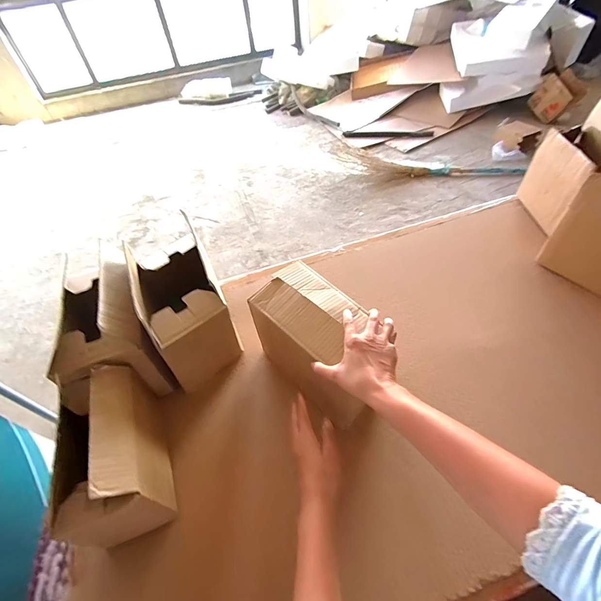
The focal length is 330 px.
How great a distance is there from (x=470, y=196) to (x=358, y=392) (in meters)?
2.336

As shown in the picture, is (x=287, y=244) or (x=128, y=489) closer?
(x=128, y=489)

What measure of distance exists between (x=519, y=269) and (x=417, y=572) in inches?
25.12

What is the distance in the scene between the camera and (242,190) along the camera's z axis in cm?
253.2

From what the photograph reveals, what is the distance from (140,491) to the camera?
403 mm

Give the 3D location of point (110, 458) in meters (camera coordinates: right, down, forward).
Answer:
(-0.232, 0.193, 0.401)

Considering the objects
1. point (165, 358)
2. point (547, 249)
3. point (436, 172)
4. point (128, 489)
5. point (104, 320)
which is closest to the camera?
point (128, 489)

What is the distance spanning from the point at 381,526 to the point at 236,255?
1.758 meters

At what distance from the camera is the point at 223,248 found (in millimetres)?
2083

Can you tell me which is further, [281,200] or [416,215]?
[281,200]

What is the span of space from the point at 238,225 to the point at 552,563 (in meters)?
2.203

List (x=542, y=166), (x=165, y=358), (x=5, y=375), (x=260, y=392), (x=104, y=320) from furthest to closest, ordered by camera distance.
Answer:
(x=5, y=375) → (x=542, y=166) → (x=260, y=392) → (x=165, y=358) → (x=104, y=320)

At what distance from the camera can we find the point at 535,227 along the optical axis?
0.841 m

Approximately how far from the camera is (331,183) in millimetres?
2473

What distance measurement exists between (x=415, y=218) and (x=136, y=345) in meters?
1.960

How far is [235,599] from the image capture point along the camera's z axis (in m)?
0.458

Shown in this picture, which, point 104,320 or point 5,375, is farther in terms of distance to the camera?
point 5,375

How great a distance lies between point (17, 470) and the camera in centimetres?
73.7

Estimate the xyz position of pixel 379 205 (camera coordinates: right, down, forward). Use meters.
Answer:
(0.547, -0.654, 2.261)

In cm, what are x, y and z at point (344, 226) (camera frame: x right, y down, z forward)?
(29.0, -48.1, 214.5)

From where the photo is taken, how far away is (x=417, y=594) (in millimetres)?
421

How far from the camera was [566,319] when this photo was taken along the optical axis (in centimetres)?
67.7

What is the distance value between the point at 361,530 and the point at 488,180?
8.235 ft
